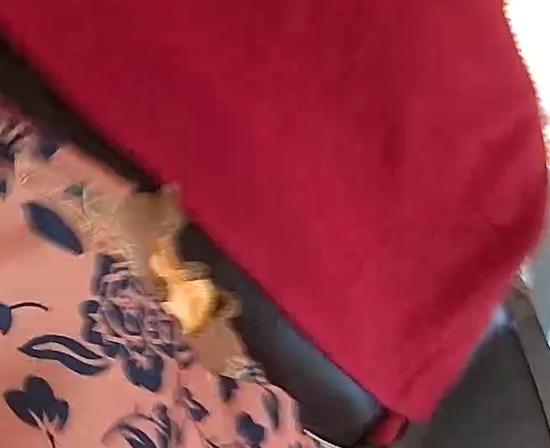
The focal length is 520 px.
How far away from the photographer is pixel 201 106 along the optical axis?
0.389 metres

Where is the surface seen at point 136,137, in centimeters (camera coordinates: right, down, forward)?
(-9.8, -6.4, 36.5)

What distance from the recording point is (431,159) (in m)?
0.557

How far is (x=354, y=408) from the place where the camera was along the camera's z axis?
615 mm

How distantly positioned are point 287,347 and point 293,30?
297 mm

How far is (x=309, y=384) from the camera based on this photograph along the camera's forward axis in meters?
0.548

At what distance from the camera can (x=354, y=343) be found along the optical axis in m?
0.566

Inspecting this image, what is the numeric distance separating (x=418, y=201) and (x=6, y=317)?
1.553 feet

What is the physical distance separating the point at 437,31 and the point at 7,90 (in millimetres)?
428

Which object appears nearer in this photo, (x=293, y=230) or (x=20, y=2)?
(x=20, y=2)

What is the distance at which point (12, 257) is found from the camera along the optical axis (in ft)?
0.649

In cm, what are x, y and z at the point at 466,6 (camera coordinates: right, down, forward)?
(23.6, -25.0, 53.5)

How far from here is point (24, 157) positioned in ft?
0.815

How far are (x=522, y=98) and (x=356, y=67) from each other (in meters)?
0.314

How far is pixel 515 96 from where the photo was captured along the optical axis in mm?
623

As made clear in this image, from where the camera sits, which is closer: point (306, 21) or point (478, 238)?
point (306, 21)

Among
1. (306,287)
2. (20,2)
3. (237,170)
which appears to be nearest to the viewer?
(20,2)

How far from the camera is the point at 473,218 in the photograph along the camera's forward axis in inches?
24.61

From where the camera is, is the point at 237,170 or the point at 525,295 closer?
the point at 237,170

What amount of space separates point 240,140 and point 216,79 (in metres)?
0.053

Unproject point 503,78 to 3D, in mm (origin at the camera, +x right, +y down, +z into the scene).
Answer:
(302, -188, 600)

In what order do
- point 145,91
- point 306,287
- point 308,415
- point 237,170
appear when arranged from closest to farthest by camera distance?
point 145,91
point 237,170
point 306,287
point 308,415

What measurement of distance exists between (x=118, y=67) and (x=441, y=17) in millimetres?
361
